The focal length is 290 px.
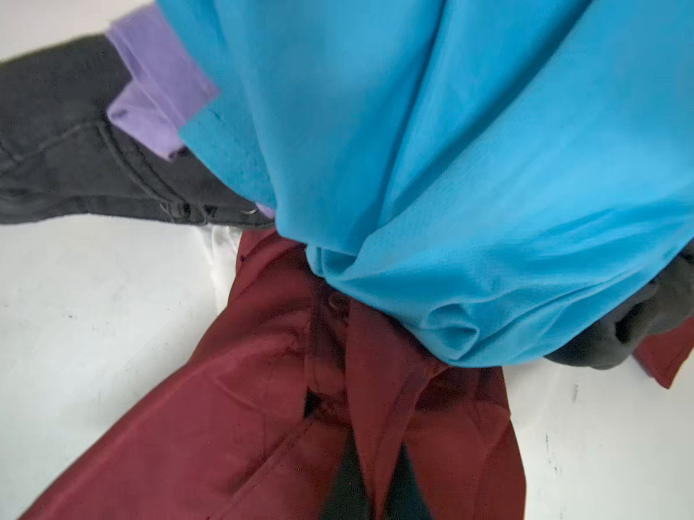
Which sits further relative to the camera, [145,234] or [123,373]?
[145,234]

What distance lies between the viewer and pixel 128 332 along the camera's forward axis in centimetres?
20.9

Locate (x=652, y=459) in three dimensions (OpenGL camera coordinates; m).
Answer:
(0.247, -0.152, -0.218)

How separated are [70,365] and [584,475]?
1.202 ft

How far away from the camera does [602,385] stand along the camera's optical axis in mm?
229

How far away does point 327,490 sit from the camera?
0.206 ft

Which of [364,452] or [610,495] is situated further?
[610,495]

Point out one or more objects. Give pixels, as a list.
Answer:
- cloth [237, 405]

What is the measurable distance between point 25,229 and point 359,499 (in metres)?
0.281

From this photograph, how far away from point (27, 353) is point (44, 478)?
2.73 inches

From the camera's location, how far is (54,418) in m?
0.196

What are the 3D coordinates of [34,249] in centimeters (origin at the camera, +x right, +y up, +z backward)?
(-21.0, 0.7, -21.9)

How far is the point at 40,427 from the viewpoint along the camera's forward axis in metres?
0.194

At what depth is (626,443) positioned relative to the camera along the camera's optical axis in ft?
0.719

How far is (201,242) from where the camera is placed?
8.84 inches

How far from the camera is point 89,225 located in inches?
8.84

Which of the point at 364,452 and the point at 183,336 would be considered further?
the point at 183,336

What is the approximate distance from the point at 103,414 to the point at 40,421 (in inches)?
1.32
